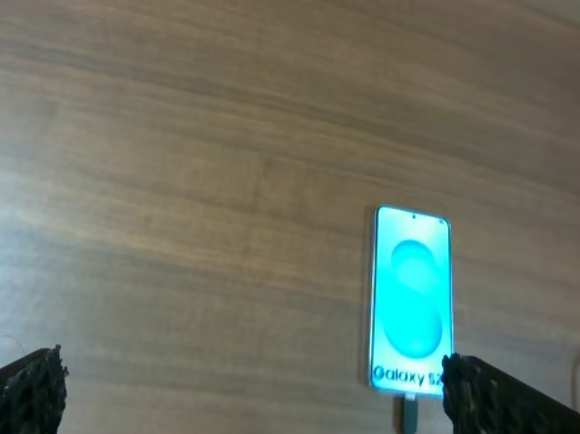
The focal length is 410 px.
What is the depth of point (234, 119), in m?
0.344
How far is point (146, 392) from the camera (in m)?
0.268
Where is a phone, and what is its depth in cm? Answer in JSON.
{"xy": [412, 272], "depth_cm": 33.2}
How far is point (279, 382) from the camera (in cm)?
29.0
